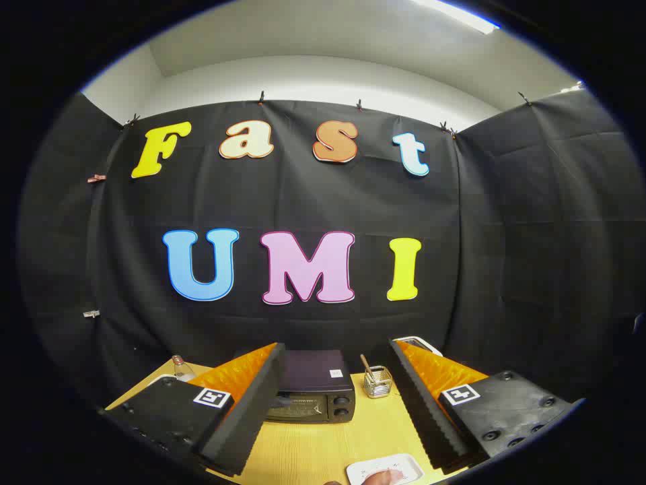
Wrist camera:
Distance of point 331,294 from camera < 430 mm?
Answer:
No
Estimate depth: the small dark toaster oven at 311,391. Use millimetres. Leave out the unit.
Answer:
418
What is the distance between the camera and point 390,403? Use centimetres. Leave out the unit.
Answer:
50.7
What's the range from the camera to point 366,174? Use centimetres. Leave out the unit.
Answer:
89.7
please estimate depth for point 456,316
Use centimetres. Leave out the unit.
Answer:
93.5
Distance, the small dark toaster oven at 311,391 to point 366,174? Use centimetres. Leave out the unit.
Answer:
93.2
